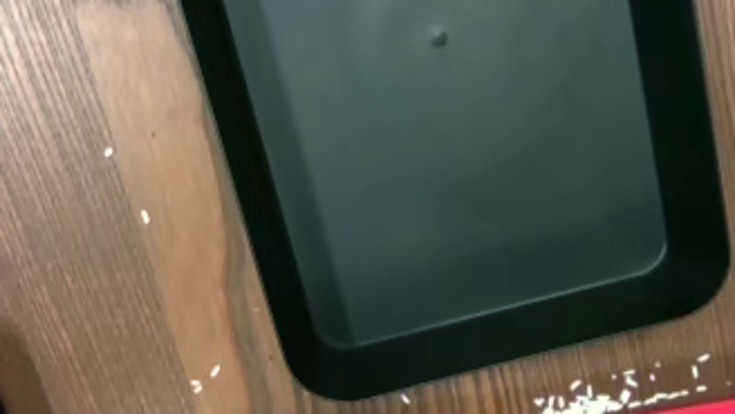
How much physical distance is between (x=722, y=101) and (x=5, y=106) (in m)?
0.310

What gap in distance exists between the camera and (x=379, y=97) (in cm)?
31.7

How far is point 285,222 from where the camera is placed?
12.75 inches

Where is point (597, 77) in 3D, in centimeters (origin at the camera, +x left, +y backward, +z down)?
(-10.0, -31.5, -5.6)

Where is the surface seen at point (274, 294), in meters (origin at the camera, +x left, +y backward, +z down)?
(0.040, -0.321, 0.039)

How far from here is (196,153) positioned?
0.322 meters

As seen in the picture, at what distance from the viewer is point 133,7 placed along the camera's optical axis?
0.315 metres

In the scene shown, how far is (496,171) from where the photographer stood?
0.320 m

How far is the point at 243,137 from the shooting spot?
0.316m

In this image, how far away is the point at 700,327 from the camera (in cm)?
33.2

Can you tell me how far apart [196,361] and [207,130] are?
0.341 ft

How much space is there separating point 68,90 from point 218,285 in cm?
10.2

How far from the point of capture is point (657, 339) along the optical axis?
0.332 m

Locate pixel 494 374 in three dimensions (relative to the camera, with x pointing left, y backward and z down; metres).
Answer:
(-0.060, -0.334, 0.079)

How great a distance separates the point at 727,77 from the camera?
31.7cm

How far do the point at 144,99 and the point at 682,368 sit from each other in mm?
274

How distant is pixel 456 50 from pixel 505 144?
0.045 meters

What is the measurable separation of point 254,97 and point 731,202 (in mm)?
220
